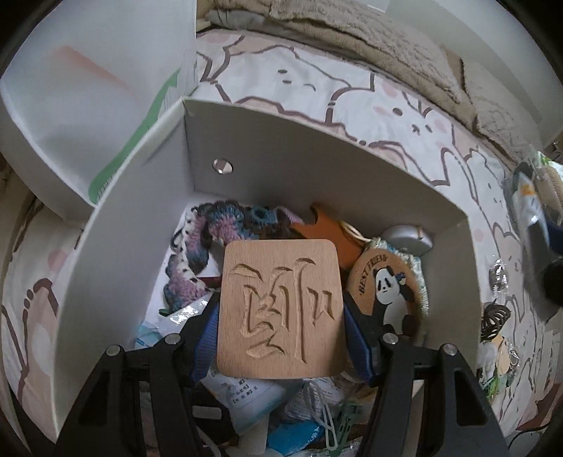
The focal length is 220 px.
viewer distance to the carved wooden coaster at (282, 309): 0.101m
estimated depth of the white box at (317, 148): 0.141m
Euclidean the panda coaster at (387, 285)–the carved wooden coaster at (282, 309): 0.097m
the spot at (186, 337)/the panda coaster at (387, 285) farther from lens: the panda coaster at (387, 285)
camera-to-spot at (295, 156) distance: 0.153m
camera-to-spot at (252, 91) distance: 0.284m
